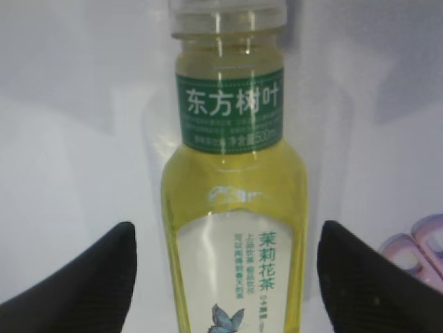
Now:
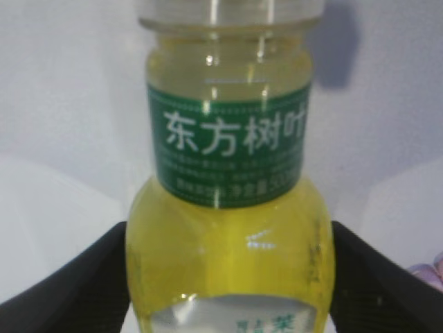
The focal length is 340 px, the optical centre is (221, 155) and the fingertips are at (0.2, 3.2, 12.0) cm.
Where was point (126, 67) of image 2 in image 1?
[161, 69]
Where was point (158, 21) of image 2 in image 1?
[183, 32]
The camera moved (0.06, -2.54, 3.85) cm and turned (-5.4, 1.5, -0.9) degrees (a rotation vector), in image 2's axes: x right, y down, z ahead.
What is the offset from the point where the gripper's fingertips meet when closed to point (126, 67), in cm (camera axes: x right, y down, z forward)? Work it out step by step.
Same point in image 1: (161, 69)
Lens distortion: small
Without the rotation = (161, 69) rotated by (5.4, -1.5, 0.9) degrees = (152, 32)
Parallax in y = 32 − 67 = -35 px
Pixels from centre = 32 − 155 = -123 px
Depth = (focal length × move down − pixels from centre × move ahead) / parallax = (340 × (-2.54) − (-123) × 3.85) / (-35) = (-863.6 − (-473.55)) / (-35) = -390.05 / (-35) = 11.1 cm
Right of the camera = (x − centre x) × depth / focal length = (126 − 221) × 11.1 / 340 = -3.1 cm
Down from the camera = (y − centre y) × depth / focal length = (67 − 155) × 11.1 / 340 = -2.9 cm
From the fingertips = (right, down, depth) − fingertips = (-3.1, -2.9, 11.1) − (0.2, 3.2, 12.0) = (-3.3, -6.1, -0.9) cm
If I closed now, would that point be between the fingertips? no
